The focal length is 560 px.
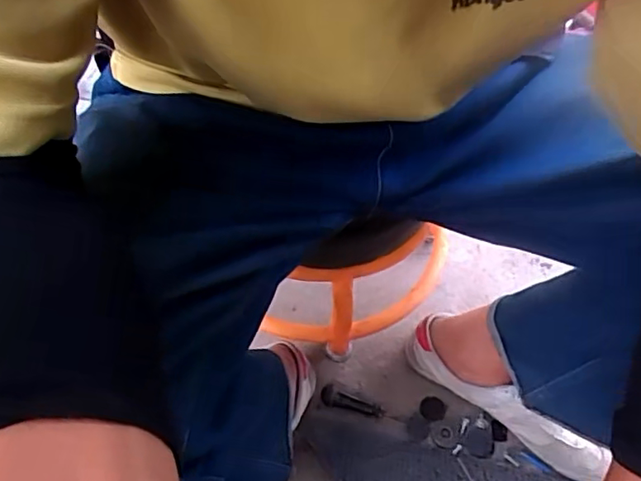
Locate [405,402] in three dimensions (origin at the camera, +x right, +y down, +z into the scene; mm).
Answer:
(102, 196, 691)

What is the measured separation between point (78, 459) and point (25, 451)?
0.01 meters

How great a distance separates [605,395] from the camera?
0.53 metres

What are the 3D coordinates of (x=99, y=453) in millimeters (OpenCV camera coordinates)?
(-57, 55, 142)

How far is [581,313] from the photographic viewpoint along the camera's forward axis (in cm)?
55.2

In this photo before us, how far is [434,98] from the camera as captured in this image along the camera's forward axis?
0.36 meters

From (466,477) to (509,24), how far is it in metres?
0.51

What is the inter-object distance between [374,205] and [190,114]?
0.16 m

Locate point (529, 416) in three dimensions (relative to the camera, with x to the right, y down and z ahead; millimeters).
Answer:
(231, 194, 637)

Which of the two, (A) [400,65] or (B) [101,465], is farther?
(A) [400,65]

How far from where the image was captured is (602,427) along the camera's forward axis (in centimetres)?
53.2

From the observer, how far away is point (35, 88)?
0.732 ft

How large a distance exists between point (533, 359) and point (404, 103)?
0.34 meters

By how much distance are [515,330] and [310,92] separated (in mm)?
379

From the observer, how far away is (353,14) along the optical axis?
25.9cm

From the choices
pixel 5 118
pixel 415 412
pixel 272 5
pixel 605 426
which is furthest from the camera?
pixel 415 412

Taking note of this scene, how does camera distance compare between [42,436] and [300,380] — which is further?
[300,380]

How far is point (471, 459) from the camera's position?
2.132ft

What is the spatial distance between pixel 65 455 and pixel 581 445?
2.041 feet

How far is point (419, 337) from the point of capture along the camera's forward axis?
2.244ft

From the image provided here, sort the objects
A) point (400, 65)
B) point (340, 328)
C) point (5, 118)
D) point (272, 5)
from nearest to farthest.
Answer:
point (5, 118) → point (272, 5) → point (400, 65) → point (340, 328)

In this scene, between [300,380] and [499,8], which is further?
[300,380]

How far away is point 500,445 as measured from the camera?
665 millimetres
